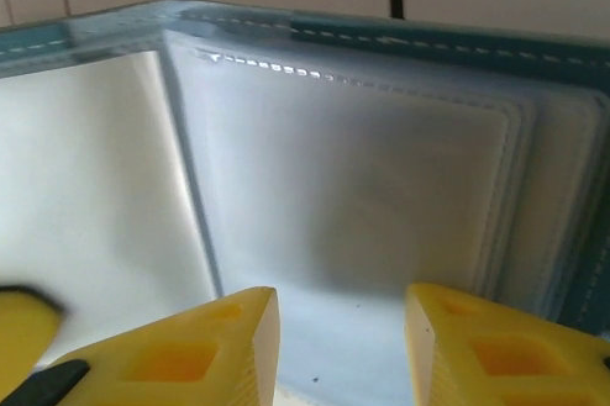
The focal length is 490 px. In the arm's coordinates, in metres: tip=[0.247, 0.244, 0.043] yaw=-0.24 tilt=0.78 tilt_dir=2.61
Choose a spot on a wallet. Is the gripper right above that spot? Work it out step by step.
Wallet: at (425, 178)
Spot straight below the gripper: (393, 278)
Gap right in the picture ~ 0.006 m
Gap up in the picture ~ 0.024 m
Picture right, in the arm's axes = (cos(yaw), sin(yaw)) = (cos(-0.24), sin(-0.24)) = (0.971, -0.238)
Picture up, in the arm's axes = (-sin(yaw), cos(yaw)) = (0.238, 0.971)
Move = gap right * picture right + gap up * picture up = 0.006 * (0.971, -0.238) + 0.024 * (0.238, 0.971) = (0.012, 0.022) m
Goal = tip + move = (0.247, 0.244) + (0.012, 0.022) = (0.259, 0.266) m
Distance to move = sqrt(0.012**2 + 0.022**2) = 0.025 m
Lined up (within 0.02 m)? 0.025 >= 0.02, so no
